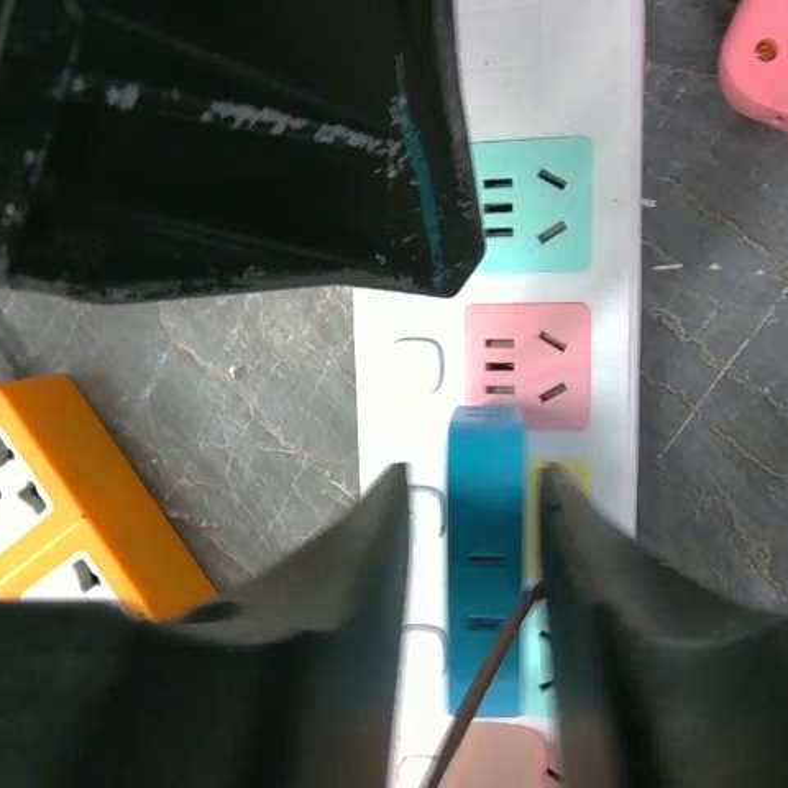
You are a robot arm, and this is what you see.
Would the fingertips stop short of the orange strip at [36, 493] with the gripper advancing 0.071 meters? no
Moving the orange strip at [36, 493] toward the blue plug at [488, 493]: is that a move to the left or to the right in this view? right
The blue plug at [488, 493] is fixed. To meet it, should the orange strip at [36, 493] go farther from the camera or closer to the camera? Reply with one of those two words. closer
